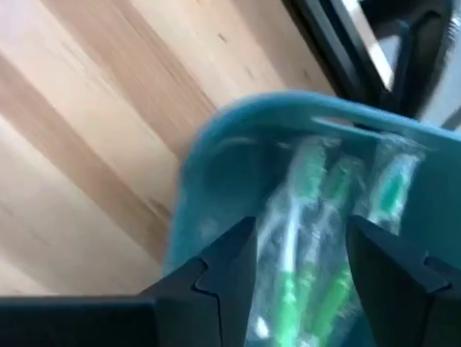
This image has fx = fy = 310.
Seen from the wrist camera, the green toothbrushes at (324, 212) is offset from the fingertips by 14 mm to the right.
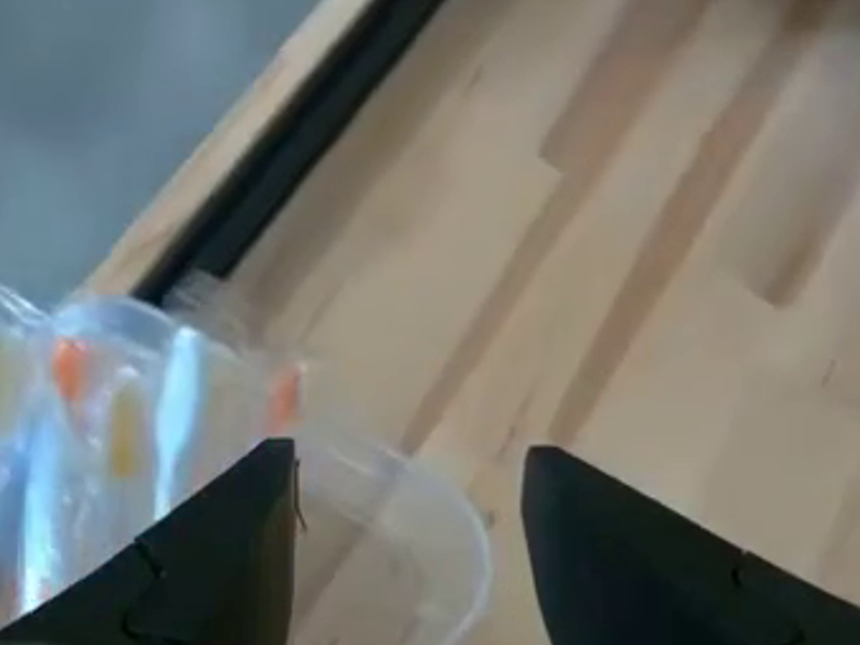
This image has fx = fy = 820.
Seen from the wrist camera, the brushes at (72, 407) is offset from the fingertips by 78 mm to the left.
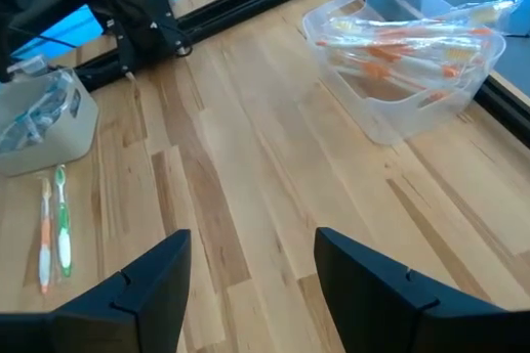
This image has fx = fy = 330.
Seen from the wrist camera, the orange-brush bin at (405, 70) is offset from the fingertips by 184 mm to the right.
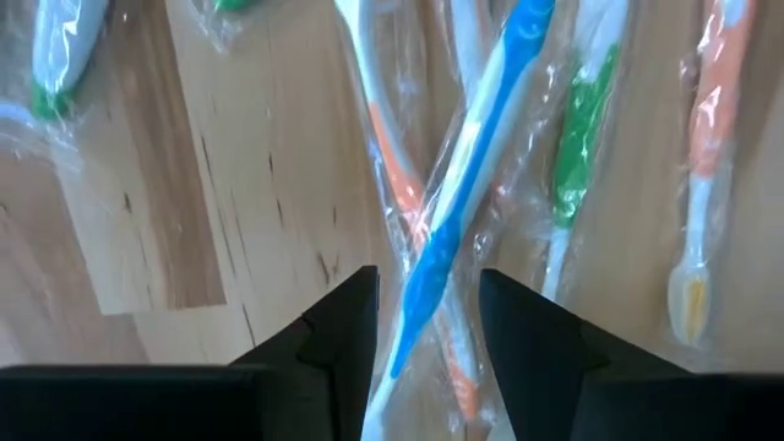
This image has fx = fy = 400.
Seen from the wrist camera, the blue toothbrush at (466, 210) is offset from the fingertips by 12 mm to the right.
